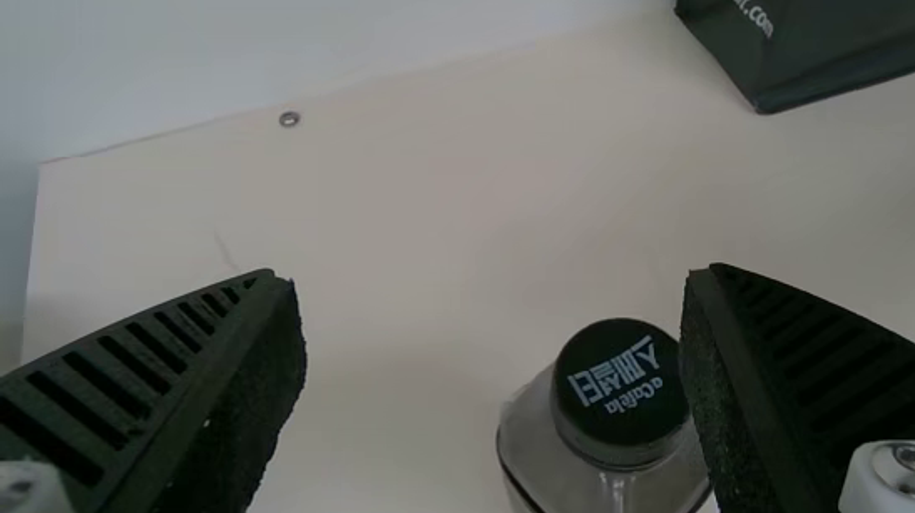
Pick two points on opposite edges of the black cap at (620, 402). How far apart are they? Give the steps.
Real size ~ 4.0 cm
Opposite edges: (620, 319), (620, 467)
Size in pixels = 467 - 319 = 148 px
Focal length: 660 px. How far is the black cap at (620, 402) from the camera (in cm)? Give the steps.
Depth = focal length * real size / size in pixels = 660 * 4.0 / 148 = 17.8 cm
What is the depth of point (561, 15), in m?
0.506
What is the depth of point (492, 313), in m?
0.377
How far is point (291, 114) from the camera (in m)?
0.473
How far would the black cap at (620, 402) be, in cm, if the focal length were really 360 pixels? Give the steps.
Depth = focal length * real size / size in pixels = 360 * 4.0 / 148 = 9.7 cm
